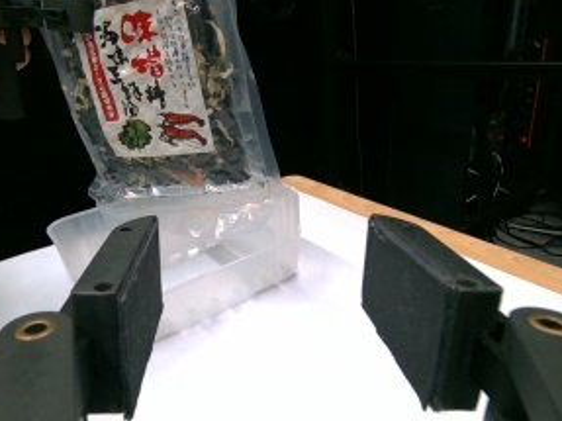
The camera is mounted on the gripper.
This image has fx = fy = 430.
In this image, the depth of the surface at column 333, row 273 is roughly 46 centimetres.
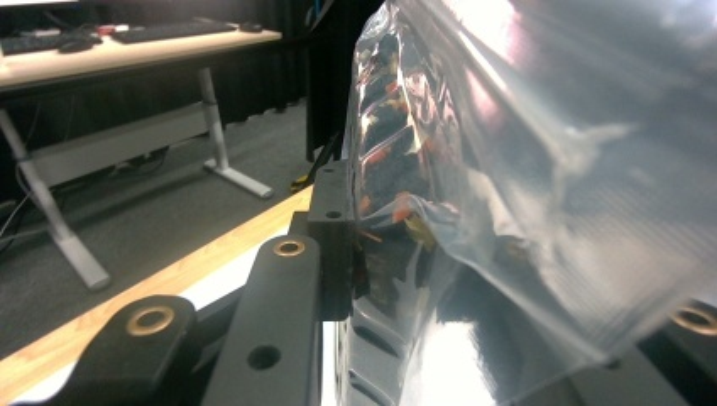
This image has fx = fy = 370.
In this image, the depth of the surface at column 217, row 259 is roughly 49 centimetres.
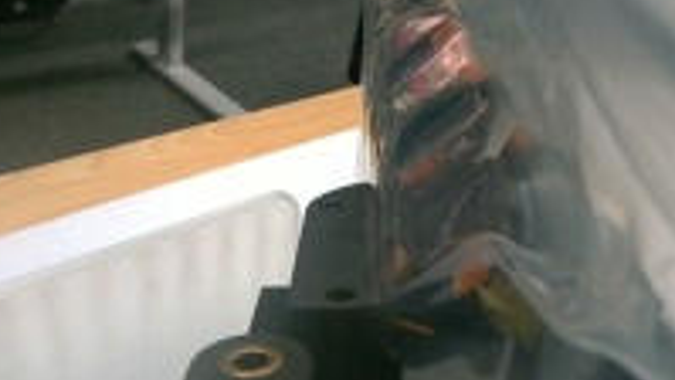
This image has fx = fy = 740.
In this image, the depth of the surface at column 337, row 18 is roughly 250 centimetres.
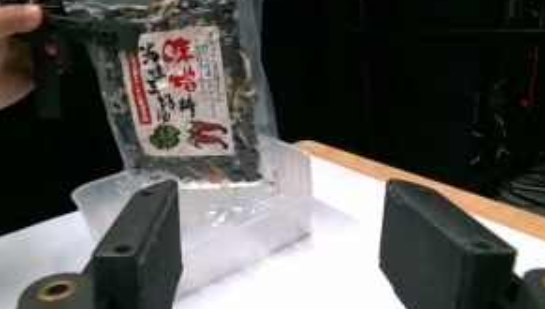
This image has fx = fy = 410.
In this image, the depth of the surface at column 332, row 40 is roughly 153 centimetres.
